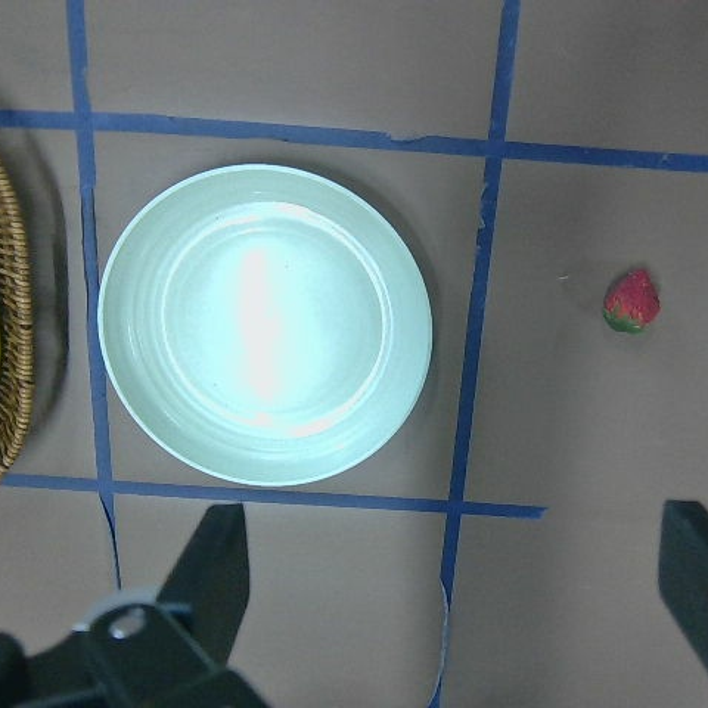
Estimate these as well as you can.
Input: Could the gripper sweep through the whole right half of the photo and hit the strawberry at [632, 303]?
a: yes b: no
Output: a
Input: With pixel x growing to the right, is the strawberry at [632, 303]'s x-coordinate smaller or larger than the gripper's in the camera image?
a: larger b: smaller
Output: a
